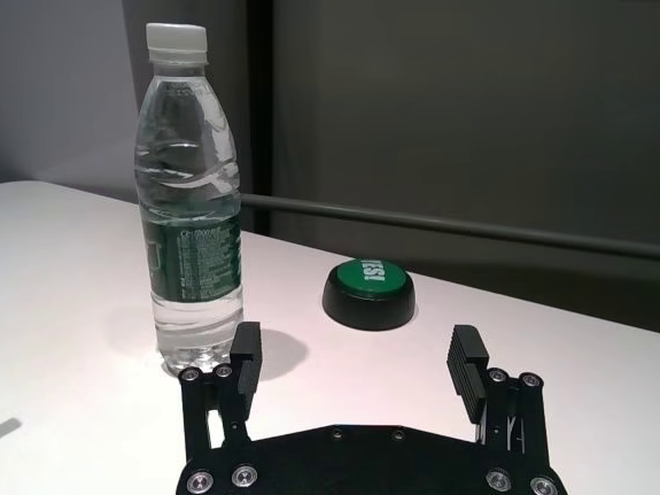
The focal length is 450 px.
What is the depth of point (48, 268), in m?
0.452
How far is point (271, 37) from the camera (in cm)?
83.9
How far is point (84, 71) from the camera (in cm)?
57.7
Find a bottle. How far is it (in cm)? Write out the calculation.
Location: (187, 175)
Opposite edges: (139, 200), (238, 191)
Size in the image = √((238 − 139)² + (200 − 191)²) = 99 px
Actual size ≈ 5.7 cm
Distance = focal length × actual size / size in the image = 450 × 5.7 / 99 = 25.9 cm
